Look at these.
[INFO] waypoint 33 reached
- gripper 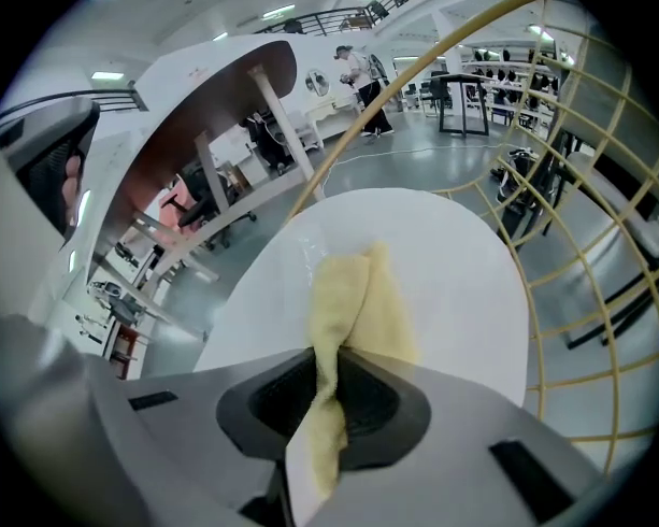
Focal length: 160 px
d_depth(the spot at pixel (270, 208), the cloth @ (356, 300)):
1514 millimeters
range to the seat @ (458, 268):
110 millimeters
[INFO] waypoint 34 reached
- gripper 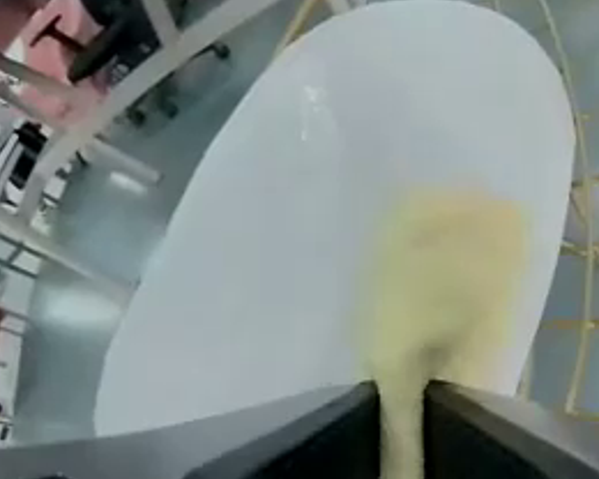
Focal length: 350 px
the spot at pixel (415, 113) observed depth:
208 millimeters
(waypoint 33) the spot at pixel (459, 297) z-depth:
101 millimeters
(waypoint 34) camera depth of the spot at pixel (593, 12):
643 millimeters
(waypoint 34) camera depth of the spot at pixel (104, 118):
847 millimeters
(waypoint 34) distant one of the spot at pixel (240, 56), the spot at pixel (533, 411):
The spot at pixel (240, 56)
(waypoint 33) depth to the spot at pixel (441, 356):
90 millimeters
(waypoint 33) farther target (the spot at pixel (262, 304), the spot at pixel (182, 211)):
The spot at pixel (182, 211)
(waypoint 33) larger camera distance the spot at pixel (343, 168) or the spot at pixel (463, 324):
The spot at pixel (343, 168)
